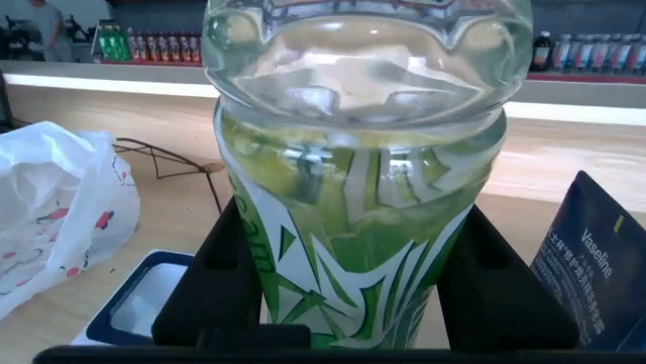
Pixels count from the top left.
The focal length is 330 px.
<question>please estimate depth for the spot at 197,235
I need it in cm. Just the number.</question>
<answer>45.8</answer>
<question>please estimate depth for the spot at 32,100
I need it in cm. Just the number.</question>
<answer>77.4</answer>
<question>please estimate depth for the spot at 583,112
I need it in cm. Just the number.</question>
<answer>34.1</answer>
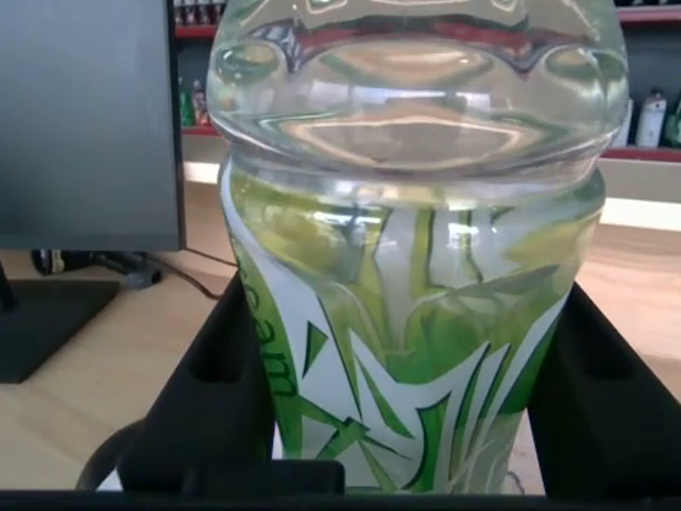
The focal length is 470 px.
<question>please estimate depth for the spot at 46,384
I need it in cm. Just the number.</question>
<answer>44.3</answer>
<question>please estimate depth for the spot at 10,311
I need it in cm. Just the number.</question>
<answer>54.3</answer>
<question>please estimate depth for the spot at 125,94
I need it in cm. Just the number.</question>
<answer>42.4</answer>
